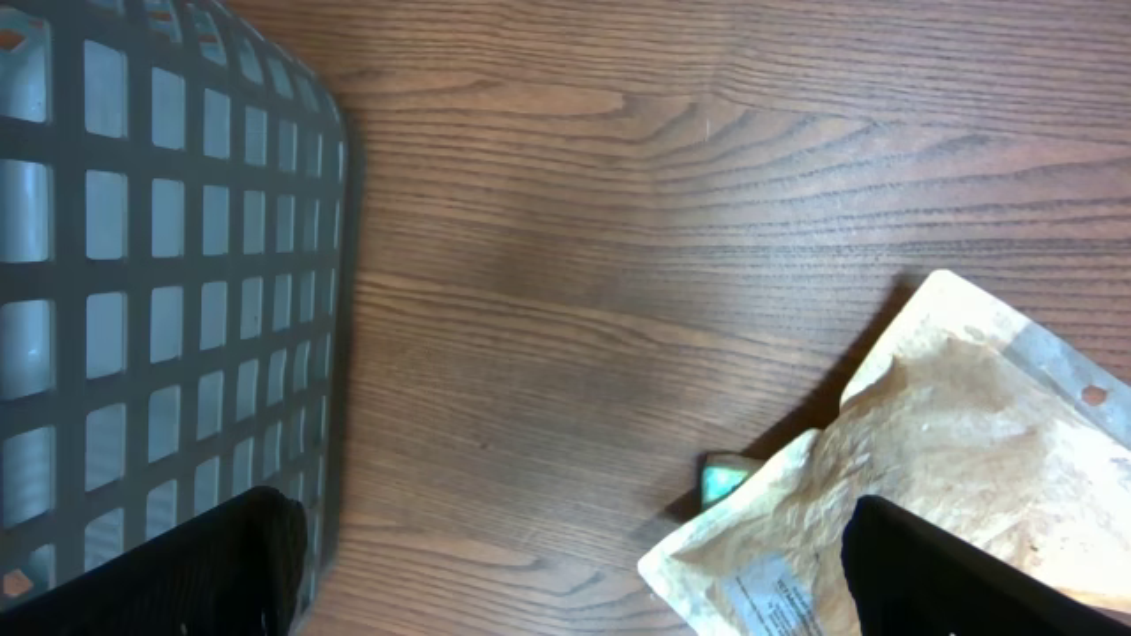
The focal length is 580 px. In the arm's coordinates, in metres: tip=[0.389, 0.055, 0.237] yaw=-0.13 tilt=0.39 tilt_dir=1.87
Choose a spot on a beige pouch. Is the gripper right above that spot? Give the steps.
Beige pouch: pixel (967, 439)
Where the gripper would land: (637, 337)
Offset right in the image ~ 0.141 m
Offset up in the image ~ -0.028 m
Image right, in the arm's axes = (cos(yaw), sin(yaw)) = (cos(-0.13), sin(-0.13)) = (0.992, -0.130)
Image up, in the arm's axes = (-sin(yaw), cos(yaw)) = (0.130, 0.992)
Move = offset right * image right + offset up * image up = 0.141 * (0.992, -0.130) + (-0.028) * (0.130, 0.992) = (0.136, -0.046) m
New position = tip + move = (0.389, 0.055) + (0.136, -0.046) = (0.525, 0.009) m
Length of the move = sqrt(0.136**2 + (-0.046)**2) = 0.144 m
Lined up (within 0.02 m)? 0.144 >= 0.02, so no
